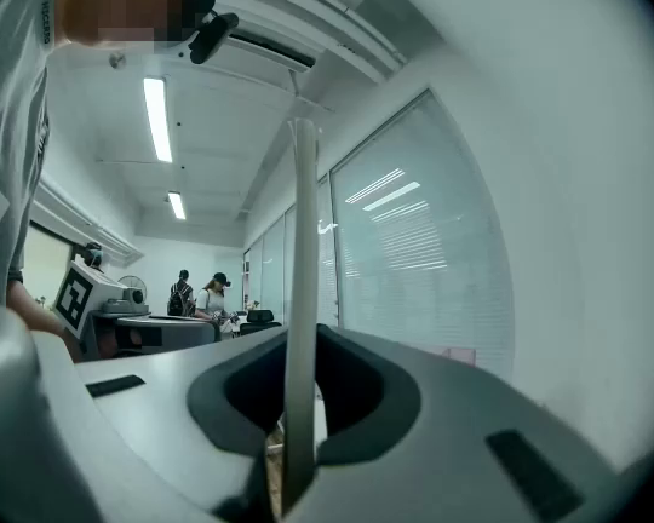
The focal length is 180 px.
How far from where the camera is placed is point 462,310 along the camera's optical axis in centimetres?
74.7

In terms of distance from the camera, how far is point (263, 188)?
3.632 metres

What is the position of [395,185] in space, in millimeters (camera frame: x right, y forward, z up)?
(439, 1066, 466)

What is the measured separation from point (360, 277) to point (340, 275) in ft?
0.658

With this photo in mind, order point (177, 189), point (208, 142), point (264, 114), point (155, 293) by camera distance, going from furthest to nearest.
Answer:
1. point (155, 293)
2. point (177, 189)
3. point (208, 142)
4. point (264, 114)

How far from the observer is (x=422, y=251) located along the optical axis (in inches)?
36.62

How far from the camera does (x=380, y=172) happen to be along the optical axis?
1155mm

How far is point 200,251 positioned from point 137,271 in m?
1.845

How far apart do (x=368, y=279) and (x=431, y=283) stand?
0.428 meters

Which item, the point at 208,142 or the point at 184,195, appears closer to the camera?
the point at 208,142

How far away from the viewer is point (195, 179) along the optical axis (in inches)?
116.12

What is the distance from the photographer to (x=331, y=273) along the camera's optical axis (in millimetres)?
1521

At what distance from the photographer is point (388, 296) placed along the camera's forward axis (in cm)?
109.4

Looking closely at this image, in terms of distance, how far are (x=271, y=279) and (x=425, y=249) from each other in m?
2.321

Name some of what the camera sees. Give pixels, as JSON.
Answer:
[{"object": "notebook", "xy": [300, 235]}]

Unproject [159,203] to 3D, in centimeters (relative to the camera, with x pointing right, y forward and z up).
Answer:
(-438.6, 349.0, 141.5)

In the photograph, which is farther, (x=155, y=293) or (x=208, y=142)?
(x=155, y=293)

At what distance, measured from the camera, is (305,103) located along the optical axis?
1798 millimetres
